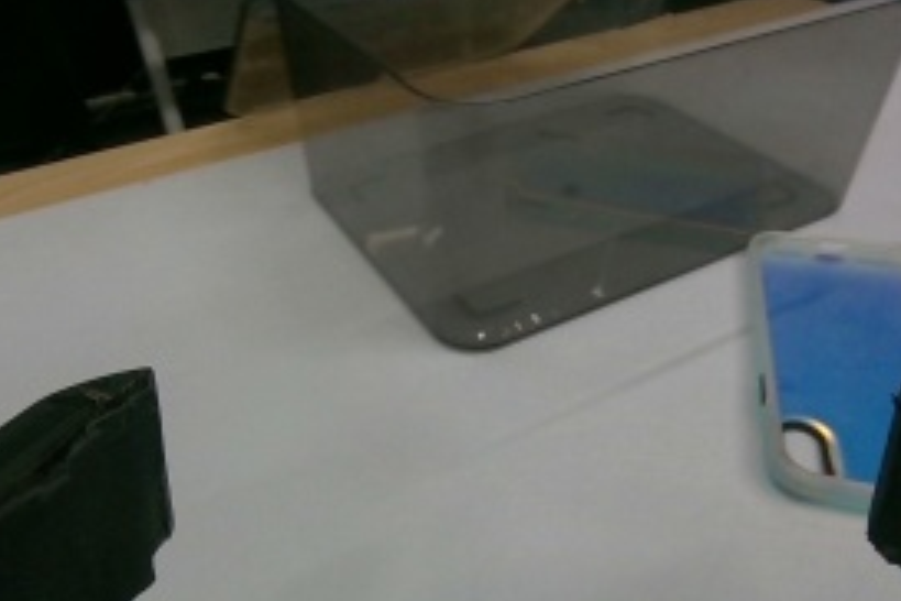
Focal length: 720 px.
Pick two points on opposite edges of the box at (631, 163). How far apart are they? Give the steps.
Physical size ≈ 25.0 cm
Edge pixels: (308, 163), (856, 163)
Size in the image = 856 - 308 = 548 px
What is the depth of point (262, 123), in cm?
44.9
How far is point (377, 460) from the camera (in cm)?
24.1
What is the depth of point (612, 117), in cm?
23.5
